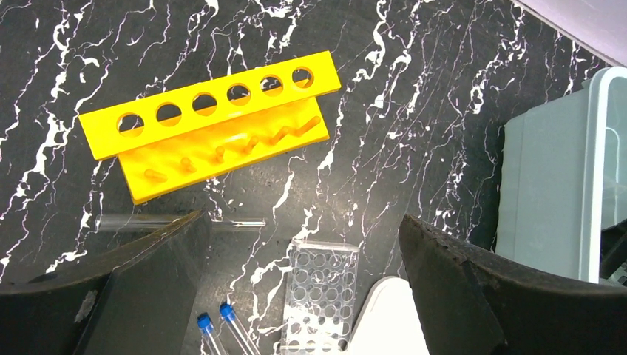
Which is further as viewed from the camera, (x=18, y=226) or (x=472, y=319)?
(x=18, y=226)

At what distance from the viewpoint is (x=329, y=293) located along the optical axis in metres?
0.393

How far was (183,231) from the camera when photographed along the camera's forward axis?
0.118 m

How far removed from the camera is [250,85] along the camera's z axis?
0.293 meters

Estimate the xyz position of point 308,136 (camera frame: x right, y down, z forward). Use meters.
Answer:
(0.001, -0.053, 0.384)

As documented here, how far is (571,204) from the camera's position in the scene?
13.56 inches

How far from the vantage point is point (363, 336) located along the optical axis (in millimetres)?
391

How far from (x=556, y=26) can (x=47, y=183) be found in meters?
0.751

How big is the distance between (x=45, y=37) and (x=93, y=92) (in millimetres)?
72

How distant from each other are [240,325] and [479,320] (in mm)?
333

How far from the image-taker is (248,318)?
0.369m

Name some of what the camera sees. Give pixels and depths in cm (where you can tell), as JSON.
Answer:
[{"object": "yellow-orange test-tube rack", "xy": [214, 137], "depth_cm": 35.6}, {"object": "bare glass tube", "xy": [148, 221]}, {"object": "clear well plate", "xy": [322, 296]}]

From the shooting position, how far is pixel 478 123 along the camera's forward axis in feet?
1.529

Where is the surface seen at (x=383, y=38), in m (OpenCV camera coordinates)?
(0.103, -0.193, 0.434)

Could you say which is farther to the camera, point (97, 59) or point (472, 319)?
point (97, 59)

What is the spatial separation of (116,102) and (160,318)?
1.057 ft

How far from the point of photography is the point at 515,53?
49.1 cm

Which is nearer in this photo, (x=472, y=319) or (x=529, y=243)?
(x=472, y=319)
